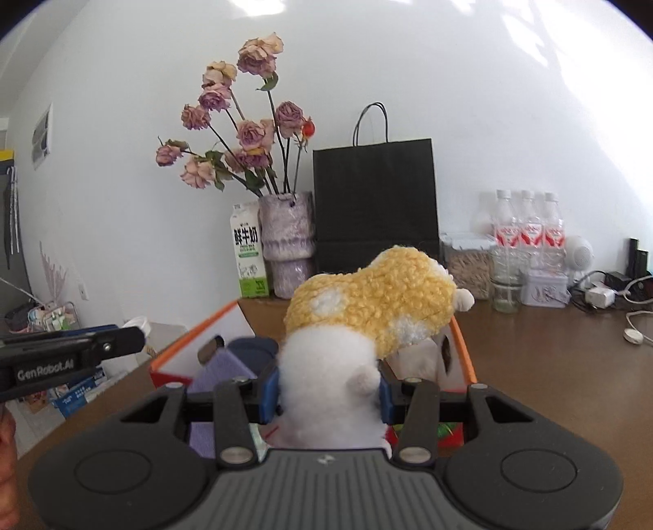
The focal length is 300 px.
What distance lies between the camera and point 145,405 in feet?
0.24

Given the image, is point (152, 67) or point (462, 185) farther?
point (152, 67)

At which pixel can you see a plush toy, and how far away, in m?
[367,302], 0.141 m

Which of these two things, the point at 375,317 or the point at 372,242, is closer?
the point at 375,317

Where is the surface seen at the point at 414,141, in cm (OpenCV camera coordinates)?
(16.7, -29.4, 51.2)

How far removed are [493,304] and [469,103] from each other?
0.46m

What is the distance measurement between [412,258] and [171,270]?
1.00 meters

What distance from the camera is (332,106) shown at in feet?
2.07

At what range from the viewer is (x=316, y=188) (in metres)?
0.61

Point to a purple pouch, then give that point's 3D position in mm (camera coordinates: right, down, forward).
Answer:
[218, 367], at (-91, 62, 241)

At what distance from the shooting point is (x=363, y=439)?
0.10 m

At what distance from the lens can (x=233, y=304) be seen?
0.49 m

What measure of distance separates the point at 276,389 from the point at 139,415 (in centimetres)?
5.3

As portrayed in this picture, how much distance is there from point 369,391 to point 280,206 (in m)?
0.58

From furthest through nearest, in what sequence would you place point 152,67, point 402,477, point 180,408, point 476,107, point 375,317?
point 152,67, point 476,107, point 375,317, point 180,408, point 402,477

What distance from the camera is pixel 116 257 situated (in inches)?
40.97

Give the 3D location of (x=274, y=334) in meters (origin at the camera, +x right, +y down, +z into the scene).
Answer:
(-0.087, 0.068, 0.501)

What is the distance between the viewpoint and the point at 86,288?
120.2 centimetres

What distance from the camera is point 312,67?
23.92 inches
